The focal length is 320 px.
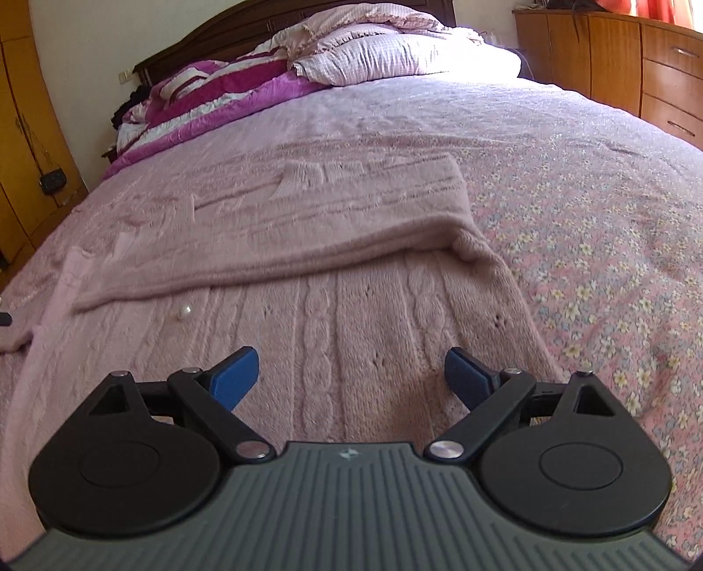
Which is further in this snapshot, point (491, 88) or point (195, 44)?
point (195, 44)

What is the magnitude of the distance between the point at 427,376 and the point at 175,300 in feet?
0.68

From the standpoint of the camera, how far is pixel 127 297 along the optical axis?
0.27 meters

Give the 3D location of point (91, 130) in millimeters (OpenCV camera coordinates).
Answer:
(-1990, -1109, 1748)

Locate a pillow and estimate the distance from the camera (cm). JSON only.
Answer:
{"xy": [395, 57], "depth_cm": 103.1}

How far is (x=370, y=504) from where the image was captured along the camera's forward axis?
4.3 centimetres

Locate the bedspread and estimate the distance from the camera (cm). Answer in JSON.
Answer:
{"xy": [594, 228], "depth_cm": 21.3}

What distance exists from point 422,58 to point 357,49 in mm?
253

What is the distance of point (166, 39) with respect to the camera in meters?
1.49

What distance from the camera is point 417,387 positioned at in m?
0.15

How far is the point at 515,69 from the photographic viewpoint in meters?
1.07

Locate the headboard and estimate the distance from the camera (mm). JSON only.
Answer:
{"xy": [210, 39], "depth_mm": 1514}

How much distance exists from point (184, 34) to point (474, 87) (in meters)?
1.91

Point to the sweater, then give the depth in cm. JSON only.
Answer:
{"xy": [334, 273], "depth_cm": 23.1}

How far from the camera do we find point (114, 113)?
171.6 cm

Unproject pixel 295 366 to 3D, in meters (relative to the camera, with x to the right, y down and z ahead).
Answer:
(-0.031, 0.052, 0.180)

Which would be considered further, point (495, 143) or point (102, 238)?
point (102, 238)

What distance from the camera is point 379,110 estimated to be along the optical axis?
0.66 meters

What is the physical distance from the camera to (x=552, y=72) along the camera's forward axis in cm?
144.8

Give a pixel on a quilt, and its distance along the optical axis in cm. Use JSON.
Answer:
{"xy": [210, 100], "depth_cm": 136.7}

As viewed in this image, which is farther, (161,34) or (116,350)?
(161,34)

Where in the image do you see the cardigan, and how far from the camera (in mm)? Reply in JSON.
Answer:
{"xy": [334, 307], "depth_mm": 206}

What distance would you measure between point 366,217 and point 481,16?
2305 mm
